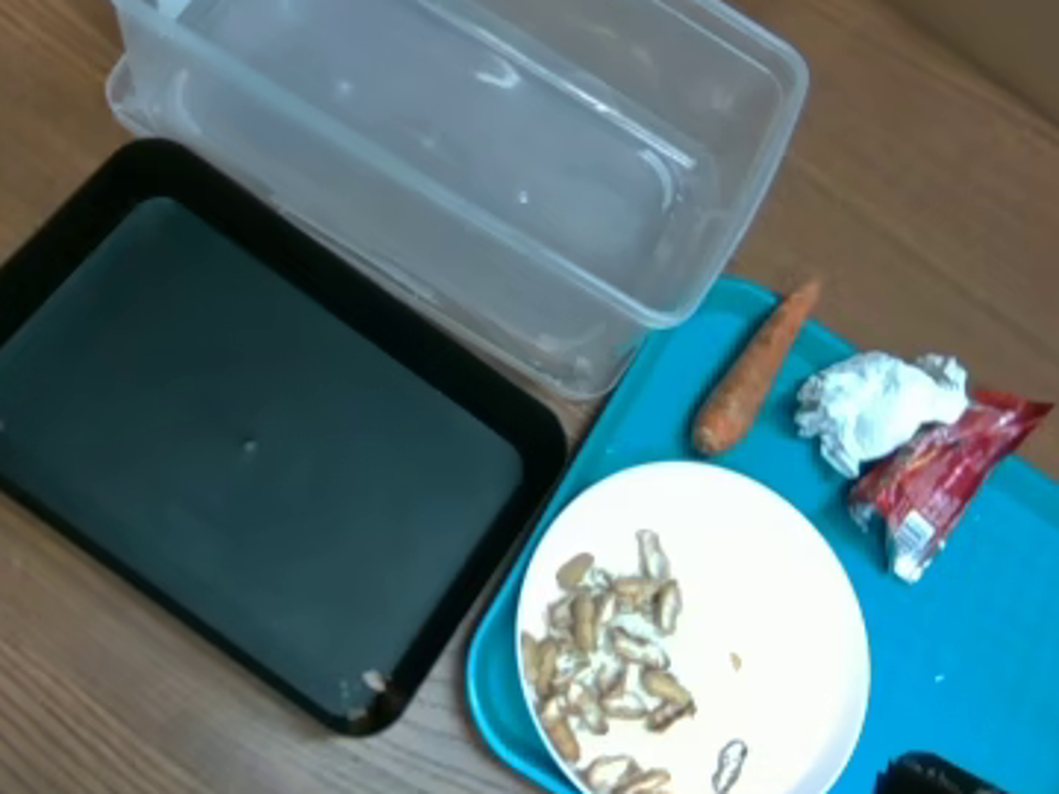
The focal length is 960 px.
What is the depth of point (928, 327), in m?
0.58
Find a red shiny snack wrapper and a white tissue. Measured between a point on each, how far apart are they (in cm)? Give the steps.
Red shiny snack wrapper: pixel (919, 489), depth ≈ 51.4 cm
White tissue: pixel (872, 395), depth ≈ 51.1 cm
Gap across the image ≈ 5.7 cm
Depth gap = 51.4 − 51.1 = 0.3 cm
Distance = √(gap across the image² + depth gap²) = √(5.7² + 0.3²) = 5.7 cm
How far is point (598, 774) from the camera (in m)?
0.45
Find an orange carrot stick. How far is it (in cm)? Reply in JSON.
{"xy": [728, 416], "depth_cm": 50.5}
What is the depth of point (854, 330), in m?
0.57
